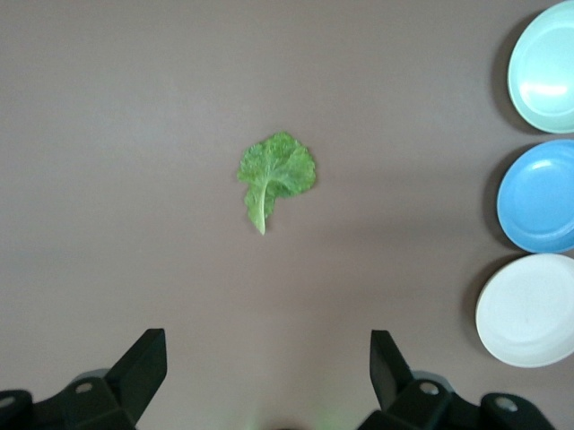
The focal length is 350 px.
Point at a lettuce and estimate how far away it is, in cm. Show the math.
Location: (273, 175)
Edge pixels: (244, 202), (303, 144)
Size in the image = √((303 - 244)² + (202 - 144)²) = 83 px
True size ≈ 14.3 cm
Depth = focal length × true size / size in the image = 350 × 14.3 / 83 = 60.3 cm
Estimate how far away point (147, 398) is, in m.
0.130
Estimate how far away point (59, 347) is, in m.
0.670
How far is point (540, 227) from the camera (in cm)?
61.6
